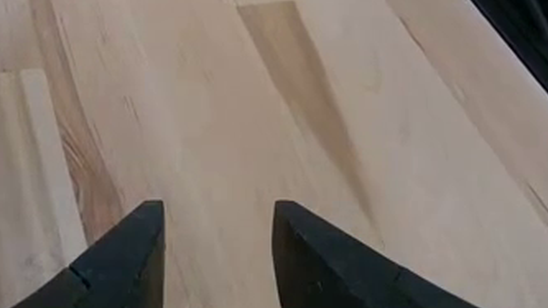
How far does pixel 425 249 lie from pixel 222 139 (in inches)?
3.41

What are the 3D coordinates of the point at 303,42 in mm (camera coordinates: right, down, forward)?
(13, -53, 255)

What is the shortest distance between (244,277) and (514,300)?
0.101m

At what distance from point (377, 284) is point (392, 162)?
16.2 cm

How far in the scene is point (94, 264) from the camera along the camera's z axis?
7.3 centimetres

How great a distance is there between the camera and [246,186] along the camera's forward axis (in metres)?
0.204

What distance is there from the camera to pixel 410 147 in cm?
23.9

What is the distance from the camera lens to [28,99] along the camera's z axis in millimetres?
195

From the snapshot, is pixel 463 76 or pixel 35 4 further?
pixel 463 76

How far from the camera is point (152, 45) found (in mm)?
227

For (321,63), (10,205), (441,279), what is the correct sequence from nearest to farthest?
(10,205) → (441,279) → (321,63)

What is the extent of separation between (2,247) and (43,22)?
0.340 ft

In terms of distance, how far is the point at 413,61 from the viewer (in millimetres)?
269

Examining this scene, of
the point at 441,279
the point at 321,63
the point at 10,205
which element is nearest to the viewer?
the point at 10,205

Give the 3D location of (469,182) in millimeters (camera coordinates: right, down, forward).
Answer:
(79, 11, 239)

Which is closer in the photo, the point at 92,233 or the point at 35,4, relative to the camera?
the point at 92,233

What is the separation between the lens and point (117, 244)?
0.080 metres

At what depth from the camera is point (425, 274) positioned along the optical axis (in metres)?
0.208

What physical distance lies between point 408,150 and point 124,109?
0.395 ft

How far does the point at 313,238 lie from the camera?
9.0 cm

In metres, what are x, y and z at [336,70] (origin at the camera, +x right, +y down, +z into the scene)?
(0.027, -0.039, 0.251)

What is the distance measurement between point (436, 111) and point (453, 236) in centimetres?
6.2

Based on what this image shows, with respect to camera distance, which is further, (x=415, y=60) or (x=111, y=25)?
(x=415, y=60)
